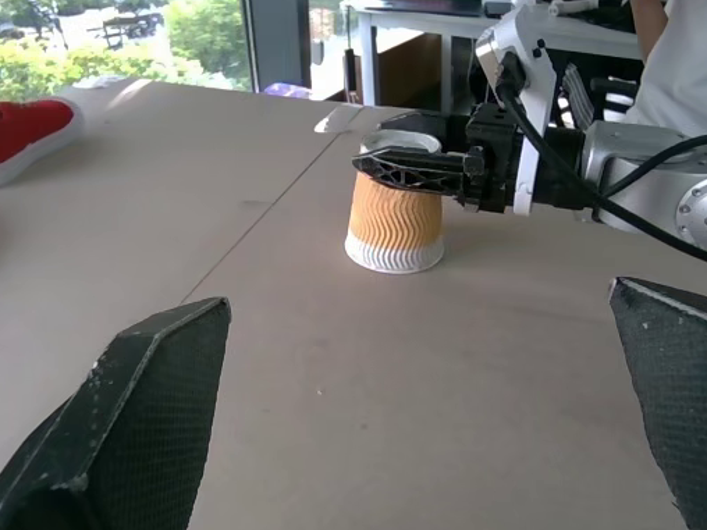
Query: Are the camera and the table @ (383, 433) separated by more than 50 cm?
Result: No
